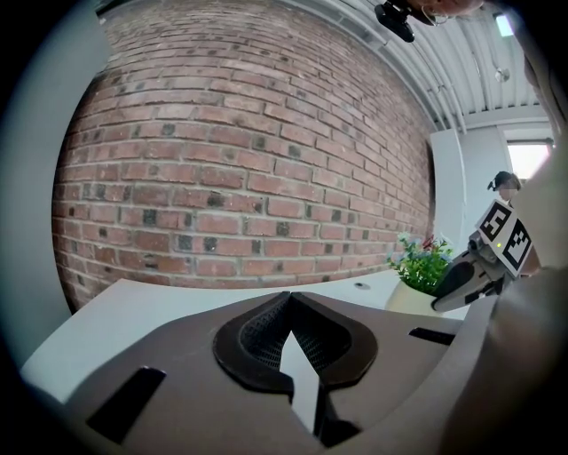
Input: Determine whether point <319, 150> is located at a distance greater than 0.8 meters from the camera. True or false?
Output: false
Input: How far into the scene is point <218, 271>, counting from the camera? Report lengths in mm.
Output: 331 millimeters
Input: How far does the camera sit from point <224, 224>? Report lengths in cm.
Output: 32.6 centimeters
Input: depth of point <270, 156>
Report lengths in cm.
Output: 34.7 centimeters
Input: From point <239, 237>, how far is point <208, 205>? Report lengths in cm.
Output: 11.4 centimeters
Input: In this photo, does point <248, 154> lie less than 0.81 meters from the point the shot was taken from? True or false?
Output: true
